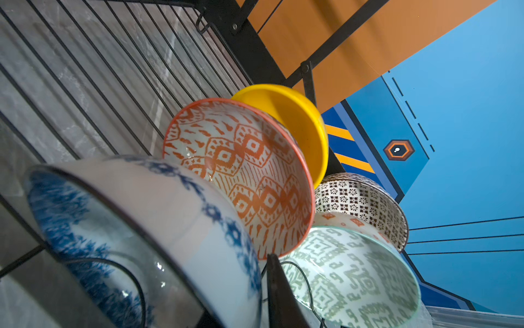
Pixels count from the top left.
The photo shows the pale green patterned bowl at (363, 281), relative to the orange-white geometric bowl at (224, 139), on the right.
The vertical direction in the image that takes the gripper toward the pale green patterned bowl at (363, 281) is down.
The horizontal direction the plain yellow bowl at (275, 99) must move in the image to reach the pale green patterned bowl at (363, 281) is right.
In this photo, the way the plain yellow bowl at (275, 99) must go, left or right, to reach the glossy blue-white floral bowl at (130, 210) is left.
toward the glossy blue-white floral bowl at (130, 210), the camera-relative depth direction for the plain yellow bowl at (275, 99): closer
